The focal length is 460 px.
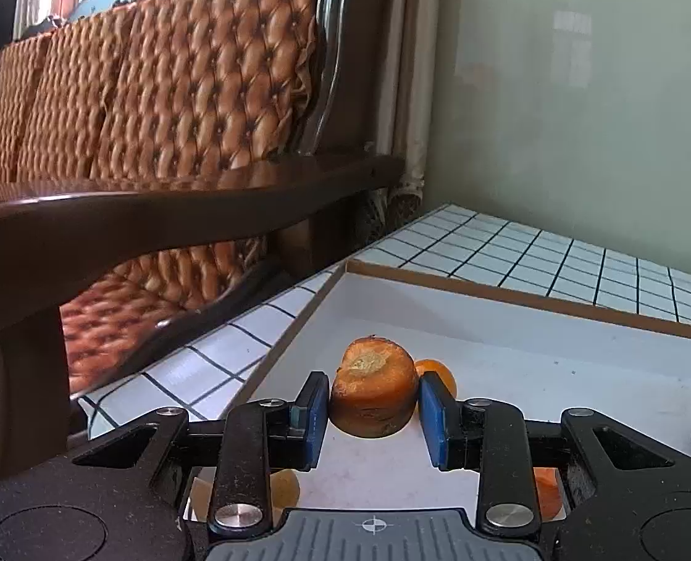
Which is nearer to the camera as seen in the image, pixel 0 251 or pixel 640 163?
pixel 0 251

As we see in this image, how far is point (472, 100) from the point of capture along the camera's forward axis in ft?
2.054

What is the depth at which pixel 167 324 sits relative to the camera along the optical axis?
468 millimetres

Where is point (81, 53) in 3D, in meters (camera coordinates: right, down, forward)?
(-0.621, -0.517, 0.845)

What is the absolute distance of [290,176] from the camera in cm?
46.0

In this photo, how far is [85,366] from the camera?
0.464m

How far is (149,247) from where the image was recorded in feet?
1.048

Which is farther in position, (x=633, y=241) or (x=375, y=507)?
(x=633, y=241)

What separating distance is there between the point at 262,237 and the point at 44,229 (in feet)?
1.151

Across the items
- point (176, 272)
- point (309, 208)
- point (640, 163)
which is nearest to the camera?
point (309, 208)

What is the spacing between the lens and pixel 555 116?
1.859 feet

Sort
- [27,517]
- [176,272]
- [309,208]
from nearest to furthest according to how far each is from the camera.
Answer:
[27,517]
[309,208]
[176,272]

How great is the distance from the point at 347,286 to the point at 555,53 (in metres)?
0.476

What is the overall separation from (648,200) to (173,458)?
64.5 centimetres

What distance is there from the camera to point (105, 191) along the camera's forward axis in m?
0.278

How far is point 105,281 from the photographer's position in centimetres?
71.2

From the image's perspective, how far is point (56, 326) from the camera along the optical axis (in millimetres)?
285

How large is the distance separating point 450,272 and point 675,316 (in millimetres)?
246

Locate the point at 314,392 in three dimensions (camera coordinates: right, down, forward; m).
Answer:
(-0.009, 0.031, 0.124)

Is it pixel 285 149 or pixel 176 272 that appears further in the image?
pixel 176 272

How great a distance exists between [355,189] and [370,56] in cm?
21.3

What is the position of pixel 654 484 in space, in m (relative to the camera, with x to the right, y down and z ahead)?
(0.051, 0.035, 0.059)

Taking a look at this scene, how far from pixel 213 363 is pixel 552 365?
23.1cm
